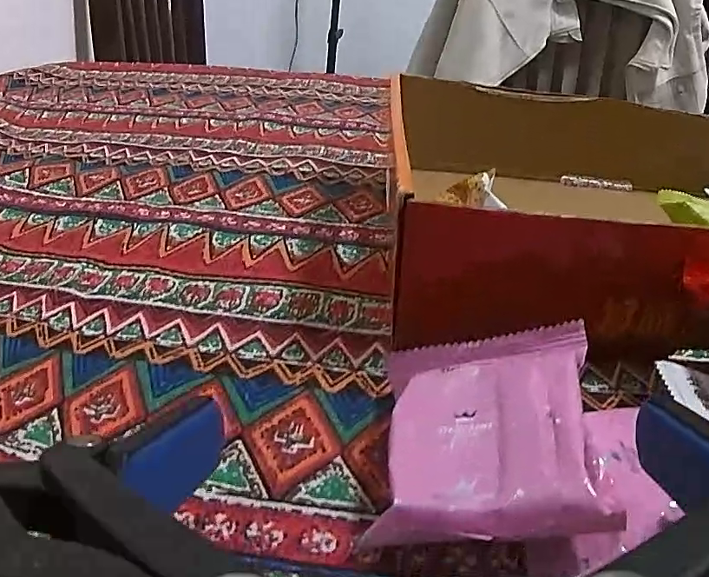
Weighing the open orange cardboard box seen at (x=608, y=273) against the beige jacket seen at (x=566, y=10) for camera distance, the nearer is the open orange cardboard box.
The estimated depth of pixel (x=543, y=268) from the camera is 250 millimetres.
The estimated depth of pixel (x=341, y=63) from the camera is 1832 millimetres.
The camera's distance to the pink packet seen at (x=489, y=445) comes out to 190 millimetres.
